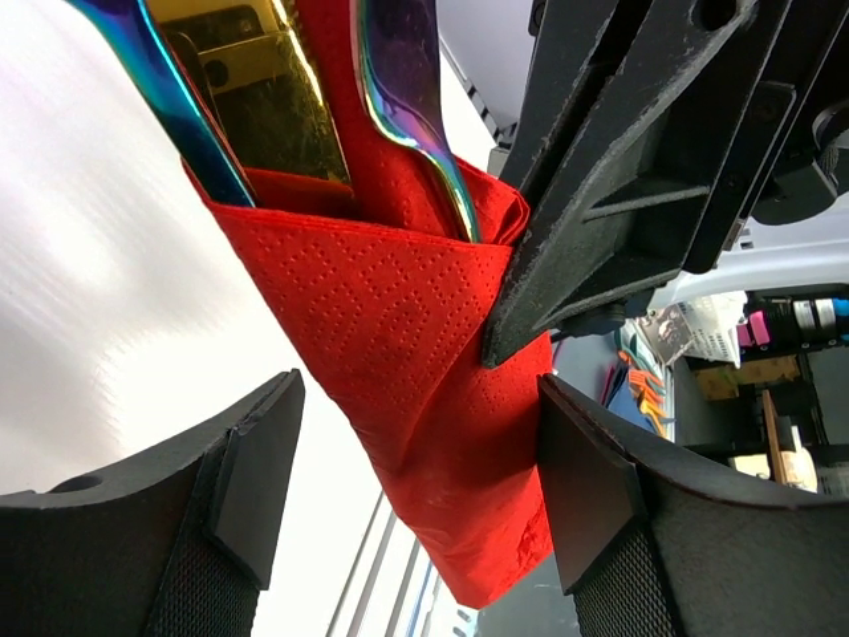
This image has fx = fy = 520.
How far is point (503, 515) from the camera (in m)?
0.148
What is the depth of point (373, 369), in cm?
8.9
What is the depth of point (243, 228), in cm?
6.6
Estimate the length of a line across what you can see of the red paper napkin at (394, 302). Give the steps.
Actual span ≈ 4.7 cm
Endpoints: (303, 359), (526, 222)
Span in the image = √((526 - 303)² + (359 - 222)²) = 262 px
